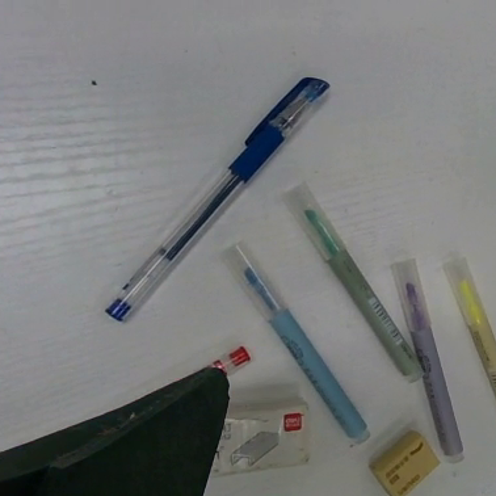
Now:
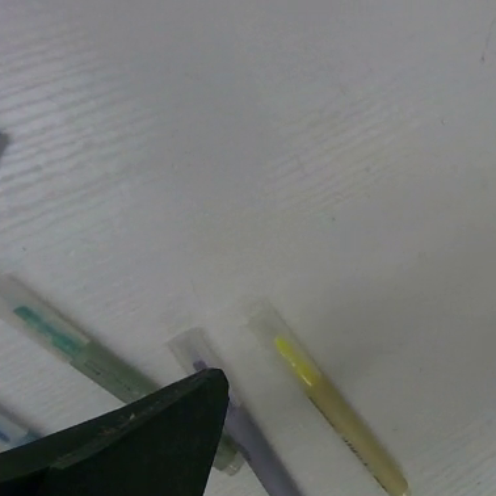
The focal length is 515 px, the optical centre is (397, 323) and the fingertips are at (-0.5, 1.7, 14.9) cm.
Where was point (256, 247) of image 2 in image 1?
[458, 211]
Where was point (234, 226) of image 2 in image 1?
[447, 192]
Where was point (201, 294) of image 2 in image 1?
[418, 234]
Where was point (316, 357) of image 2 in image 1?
[482, 304]
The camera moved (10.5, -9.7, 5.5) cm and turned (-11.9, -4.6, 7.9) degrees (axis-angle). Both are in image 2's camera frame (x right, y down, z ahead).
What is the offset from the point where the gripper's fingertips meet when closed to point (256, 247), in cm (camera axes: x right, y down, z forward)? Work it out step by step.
In image 1: (458, 211)
Lens distortion: small
Without the rotation = (458, 211) rotated by (11.9, 4.6, -7.9) degrees = (481, 79)
Disparity in x = 481 - 256 = 225 px
Pixels from centre = 481 - 397 = 84 px
Depth = (focal length × move right - pixels from centre × move ahead) / disparity = (515 × 10.5 - 84 × 5.5) / 225 = (5407.5 - 462) / 225 = 4945.5 / 225 = 22.0 cm
Right of the camera = (x - centre x) × depth / focal length = (256 - 397) × 22.0 / 515 = -6.0 cm
Down from the camera = (y - centre y) × depth / focal length = (247 - 323) × 22.0 / 515 = -3.2 cm
From the fingertips = (right, down, depth) - fingertips = (-6.0, -3.2, 22.0) - (-0.5, 1.7, 14.9) = (-5.5, -4.9, 7.1) cm
Would closing now pinch that exact spot? no
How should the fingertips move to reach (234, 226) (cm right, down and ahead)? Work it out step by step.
In image 1: (447, 192)
Lens distortion: small
Without the rotation = (447, 192) rotated by (11.9, 4.6, -7.9) degrees = (467, 59)
Disparity in x = 467 - 234 = 233 px
Pixels from centre = 467 - 397 = 70 px
Depth = (focal length × move right - pixels from centre × move ahead) / disparity = (515 × 10.5 - 70 × 5.5) / 233 = (5407.5 - 385) / 233 = 5022.5 / 233 = 21.6 cm
Right of the camera = (x - centre x) × depth / focal length = (234 - 397) × 21.6 / 515 = -6.8 cm
Down from the camera = (y - centre y) × depth / focal length = (226 - 323) × 21.6 / 515 = -4.1 cm
From the fingertips = (right, down, depth) - fingertips = (-6.8, -4.1, 21.6) - (-0.5, 1.7, 14.9) = (-6.3, -5.8, 6.7) cm
Would closing now pinch that exact spot? no
